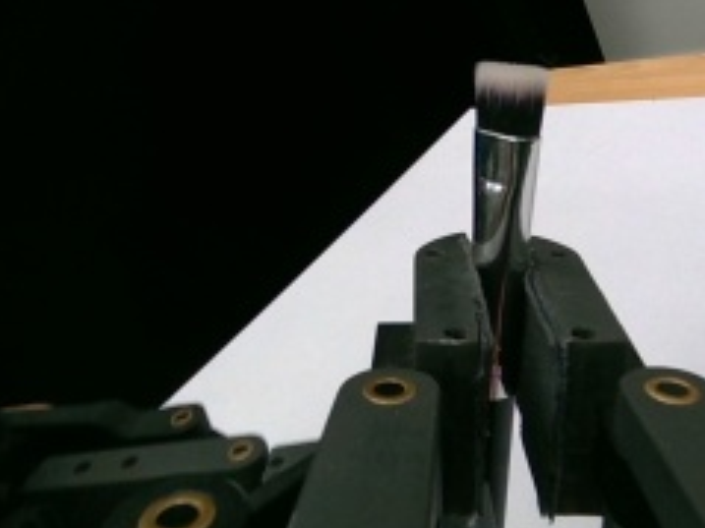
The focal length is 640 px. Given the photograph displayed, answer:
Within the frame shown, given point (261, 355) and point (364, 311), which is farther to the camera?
point (261, 355)

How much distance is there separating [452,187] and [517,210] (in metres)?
0.427

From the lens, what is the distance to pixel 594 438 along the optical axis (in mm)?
77

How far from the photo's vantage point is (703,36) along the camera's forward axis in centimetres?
144.7

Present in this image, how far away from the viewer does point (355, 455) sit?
62mm

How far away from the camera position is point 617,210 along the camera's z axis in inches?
14.60

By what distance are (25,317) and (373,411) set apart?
1182mm

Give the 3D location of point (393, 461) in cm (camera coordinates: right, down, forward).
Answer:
(0.4, 1.9, 6.0)

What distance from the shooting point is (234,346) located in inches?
19.98

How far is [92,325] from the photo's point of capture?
1174 millimetres

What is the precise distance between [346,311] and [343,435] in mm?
393

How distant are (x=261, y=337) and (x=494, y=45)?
50.61 inches

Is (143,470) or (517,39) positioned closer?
(143,470)

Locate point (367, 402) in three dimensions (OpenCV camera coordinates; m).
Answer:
(0.002, 0.015, 0.069)

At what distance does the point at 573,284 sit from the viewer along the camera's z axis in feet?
0.287

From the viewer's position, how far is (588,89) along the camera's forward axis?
1.809 feet

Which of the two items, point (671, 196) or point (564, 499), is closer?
point (564, 499)

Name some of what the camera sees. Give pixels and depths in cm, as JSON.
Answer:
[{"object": "makeup brush", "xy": [505, 175], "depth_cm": 8.7}]
